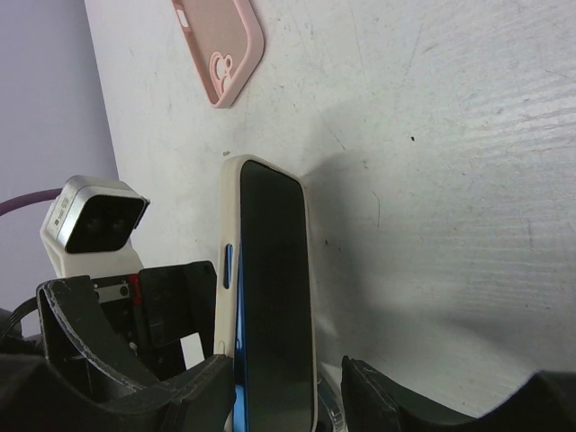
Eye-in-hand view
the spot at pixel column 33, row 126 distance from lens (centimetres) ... 56.2
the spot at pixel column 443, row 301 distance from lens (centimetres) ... 15.3
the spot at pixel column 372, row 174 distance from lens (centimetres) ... 16.9
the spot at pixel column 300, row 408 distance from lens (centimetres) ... 16.6
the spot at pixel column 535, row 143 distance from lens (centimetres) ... 11.4
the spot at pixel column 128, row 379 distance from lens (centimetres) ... 14.7
